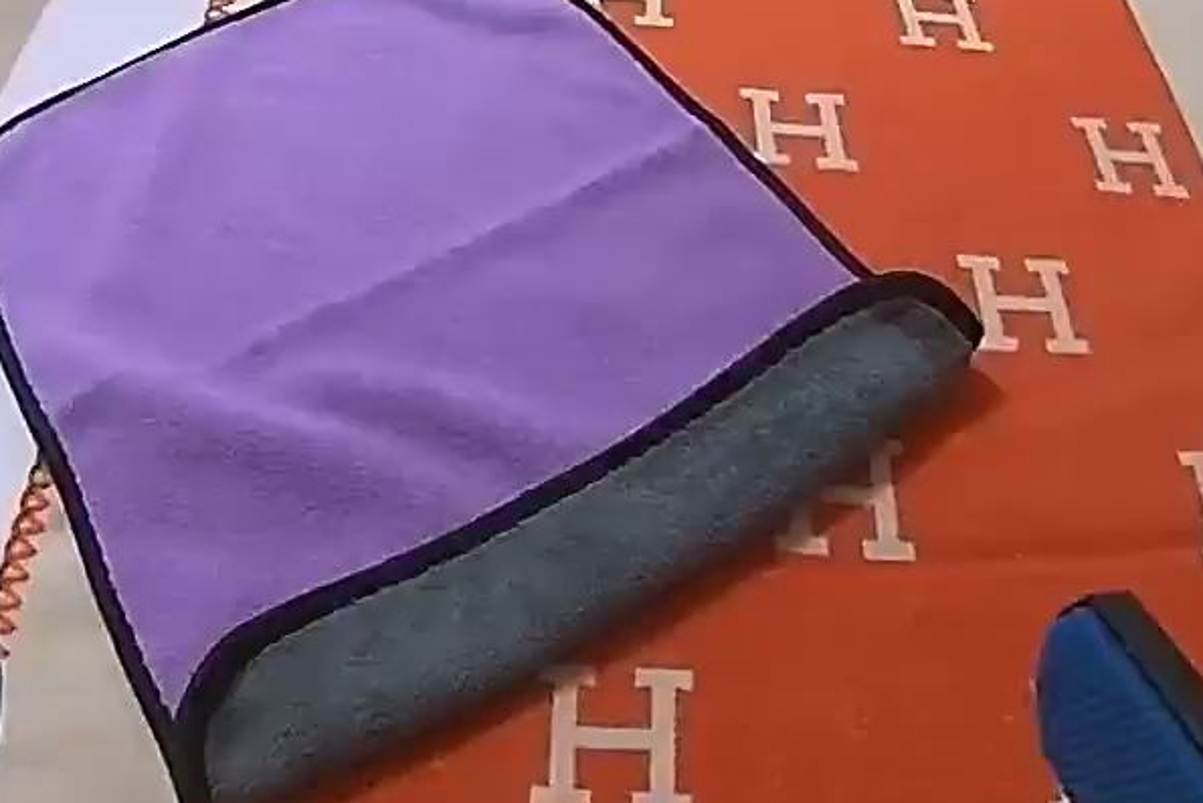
Is a gripper opening of 18 millimeters wide enough to fit around the grey underside?
(A) No (B) Yes
Answer: (A)
If someone slid the grey underside over to the purple towel at [405, 334], would it travel up or down in the frame?
(A) down (B) up
Answer: (B)
Which way sideways should the grey underside move so that it sits halfway across the photo horizontally?
(A) right (B) left
Answer: (A)
